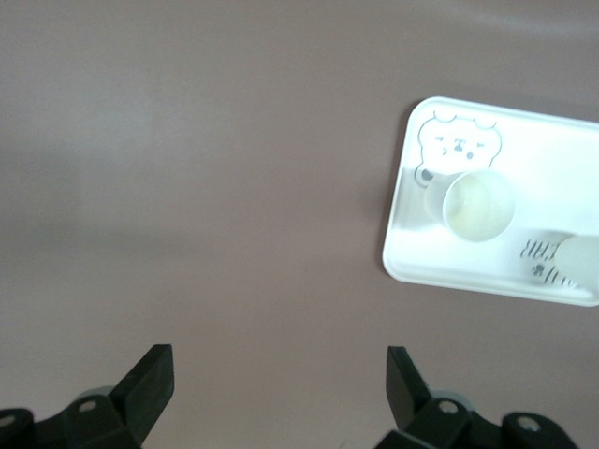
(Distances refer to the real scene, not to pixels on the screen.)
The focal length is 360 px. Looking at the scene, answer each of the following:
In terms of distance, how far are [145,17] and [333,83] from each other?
22.2 cm

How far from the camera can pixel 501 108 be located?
0.419 m

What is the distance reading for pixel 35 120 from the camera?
0.416 metres

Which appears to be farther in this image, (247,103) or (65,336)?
(65,336)

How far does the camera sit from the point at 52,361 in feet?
1.536

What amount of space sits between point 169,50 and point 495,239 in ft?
1.474

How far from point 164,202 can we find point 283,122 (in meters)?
0.172

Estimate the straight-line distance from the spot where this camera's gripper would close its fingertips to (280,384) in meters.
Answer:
0.350

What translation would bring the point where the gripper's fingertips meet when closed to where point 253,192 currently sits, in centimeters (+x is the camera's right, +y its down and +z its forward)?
(-4.9, -10.6, 27.2)

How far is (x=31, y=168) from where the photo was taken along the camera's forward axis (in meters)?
0.425

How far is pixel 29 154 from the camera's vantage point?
0.422 meters

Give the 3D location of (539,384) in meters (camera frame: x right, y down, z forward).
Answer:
(0.324, 0.214, 0.492)

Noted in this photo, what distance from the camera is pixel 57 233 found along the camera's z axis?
17.29 inches

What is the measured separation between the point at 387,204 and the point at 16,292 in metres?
0.475

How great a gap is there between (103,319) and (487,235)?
467 mm

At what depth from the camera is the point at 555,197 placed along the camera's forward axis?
44.6 cm

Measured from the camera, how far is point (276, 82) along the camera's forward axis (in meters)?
0.416

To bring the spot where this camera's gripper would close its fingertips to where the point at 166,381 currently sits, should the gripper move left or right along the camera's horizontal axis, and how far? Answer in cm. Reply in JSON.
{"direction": "left", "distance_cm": 4.4}

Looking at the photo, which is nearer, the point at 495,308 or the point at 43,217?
the point at 43,217

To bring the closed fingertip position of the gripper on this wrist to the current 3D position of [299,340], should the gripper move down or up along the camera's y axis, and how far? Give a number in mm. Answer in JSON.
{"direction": "down", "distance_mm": 83}

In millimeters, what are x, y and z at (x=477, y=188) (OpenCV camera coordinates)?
(204, -47, 420)

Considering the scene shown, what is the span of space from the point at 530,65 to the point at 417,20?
143 millimetres

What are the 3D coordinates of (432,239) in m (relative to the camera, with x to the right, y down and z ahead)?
(0.161, 0.014, 0.449)

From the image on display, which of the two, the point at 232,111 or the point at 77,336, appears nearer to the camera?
the point at 232,111

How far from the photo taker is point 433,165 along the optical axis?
43.4 centimetres
